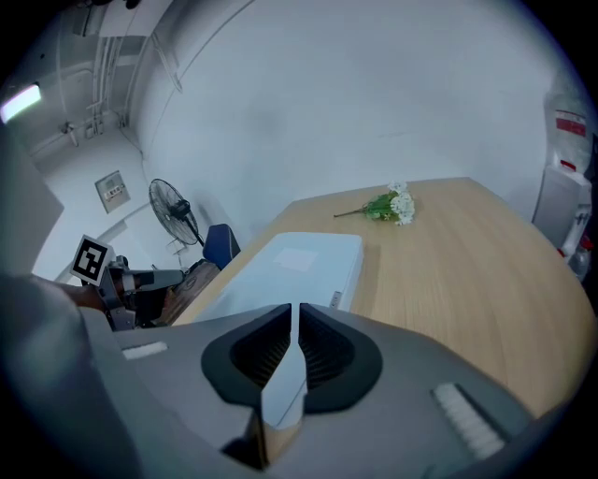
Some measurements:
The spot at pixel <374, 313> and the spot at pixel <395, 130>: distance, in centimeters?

70.6

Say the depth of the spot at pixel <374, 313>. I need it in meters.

0.196

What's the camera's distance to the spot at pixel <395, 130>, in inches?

17.7

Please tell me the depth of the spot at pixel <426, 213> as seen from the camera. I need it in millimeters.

331

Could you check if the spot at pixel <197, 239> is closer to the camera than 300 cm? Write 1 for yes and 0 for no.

1

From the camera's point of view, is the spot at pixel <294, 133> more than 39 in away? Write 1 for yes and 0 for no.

0

